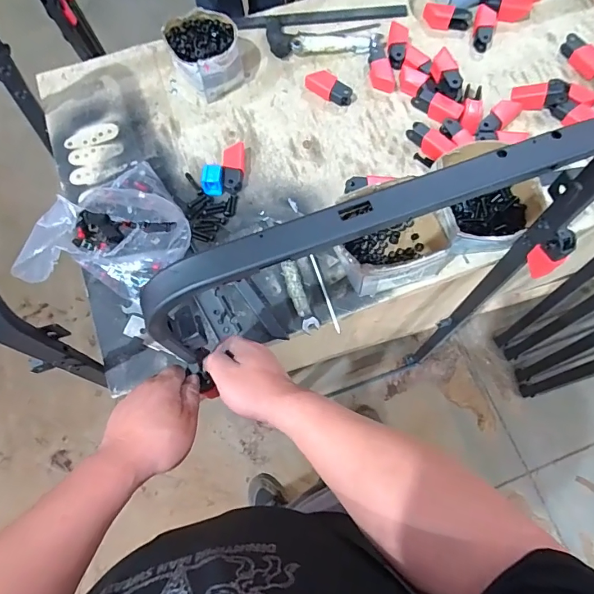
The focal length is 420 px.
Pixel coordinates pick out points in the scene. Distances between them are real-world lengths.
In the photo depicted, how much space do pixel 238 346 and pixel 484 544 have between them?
0.29 metres

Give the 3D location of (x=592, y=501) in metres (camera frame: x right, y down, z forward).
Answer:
(0.938, 0.648, 1.341)

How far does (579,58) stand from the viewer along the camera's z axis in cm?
80.8

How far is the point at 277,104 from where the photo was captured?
0.78 m

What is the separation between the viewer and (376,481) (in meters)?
0.35

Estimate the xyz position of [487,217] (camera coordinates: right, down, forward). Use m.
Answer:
(0.305, -0.127, 0.678)

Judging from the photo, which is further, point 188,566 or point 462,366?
point 462,366

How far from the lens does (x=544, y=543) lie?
0.903 ft

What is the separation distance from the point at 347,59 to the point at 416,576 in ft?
2.72

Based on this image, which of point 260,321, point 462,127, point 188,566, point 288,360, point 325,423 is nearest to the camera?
point 188,566

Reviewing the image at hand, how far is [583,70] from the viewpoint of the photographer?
807 millimetres

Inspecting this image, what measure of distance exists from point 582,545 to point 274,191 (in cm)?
141.7

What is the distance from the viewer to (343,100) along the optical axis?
766mm

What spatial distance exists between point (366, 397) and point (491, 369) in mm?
438

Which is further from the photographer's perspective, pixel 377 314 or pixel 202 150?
pixel 377 314

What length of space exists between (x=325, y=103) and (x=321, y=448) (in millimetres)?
628

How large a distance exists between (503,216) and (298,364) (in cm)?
79.7

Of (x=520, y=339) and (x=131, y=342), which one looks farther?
(x=520, y=339)

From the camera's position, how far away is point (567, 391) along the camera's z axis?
4.507ft

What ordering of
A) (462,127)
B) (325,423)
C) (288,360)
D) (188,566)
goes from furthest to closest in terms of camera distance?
(288,360)
(462,127)
(325,423)
(188,566)

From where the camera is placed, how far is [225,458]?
131.9 cm

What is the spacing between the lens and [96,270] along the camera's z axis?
0.66 meters

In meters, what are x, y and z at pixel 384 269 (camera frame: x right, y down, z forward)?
(0.124, -0.039, 0.597)
